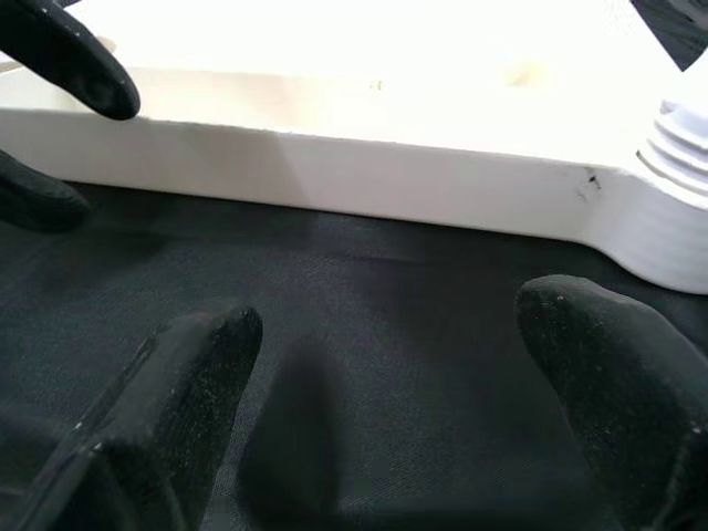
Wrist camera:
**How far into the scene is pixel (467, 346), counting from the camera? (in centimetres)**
13.4 cm or so.

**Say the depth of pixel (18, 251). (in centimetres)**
Depth: 17.8 cm.

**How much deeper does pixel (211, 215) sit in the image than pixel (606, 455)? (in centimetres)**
Just about 11.3 cm.

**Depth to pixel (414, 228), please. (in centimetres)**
Looks like 17.4 cm.

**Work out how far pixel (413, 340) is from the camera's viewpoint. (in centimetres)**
Close to 13.7 cm.

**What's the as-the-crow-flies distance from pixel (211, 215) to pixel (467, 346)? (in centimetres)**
Straight line: 11.4 cm.

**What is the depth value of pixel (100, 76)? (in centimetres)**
Looks like 15.0 cm.

